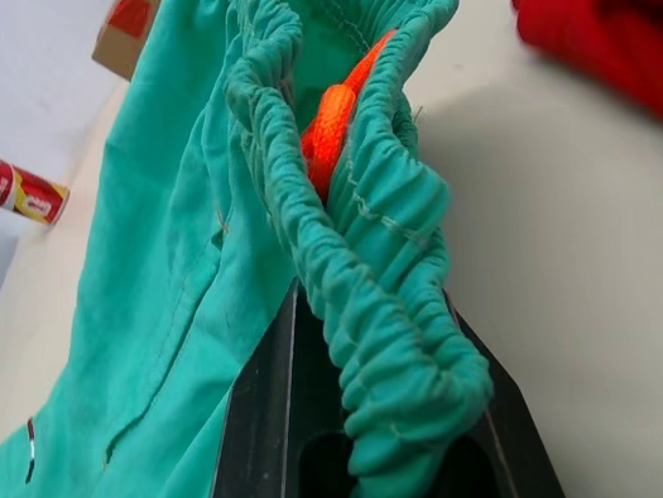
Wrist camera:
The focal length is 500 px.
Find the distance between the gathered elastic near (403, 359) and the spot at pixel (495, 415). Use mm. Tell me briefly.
17 mm

